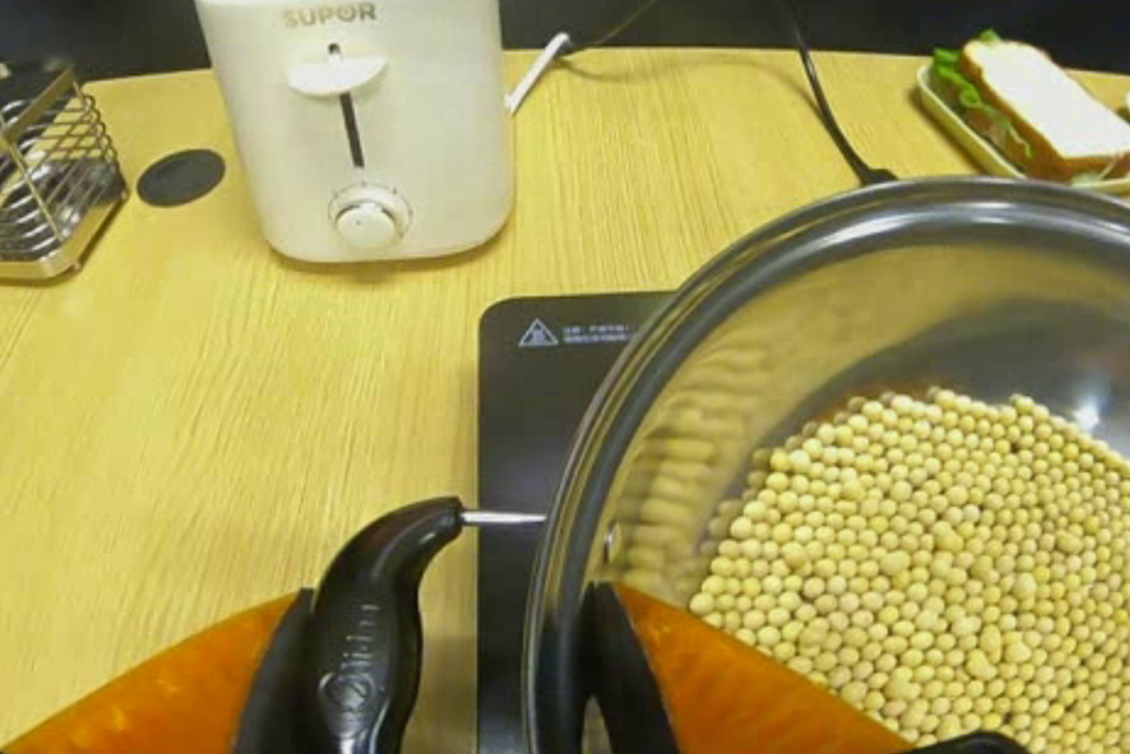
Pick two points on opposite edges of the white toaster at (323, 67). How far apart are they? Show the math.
True span ≈ 11.1 cm
Edges: (218, 77), (499, 52)
Span in pixels = √((499 - 218)² + (77 - 52)²) = 282 px
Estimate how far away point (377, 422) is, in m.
0.296
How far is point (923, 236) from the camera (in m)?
0.182
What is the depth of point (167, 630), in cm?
22.7
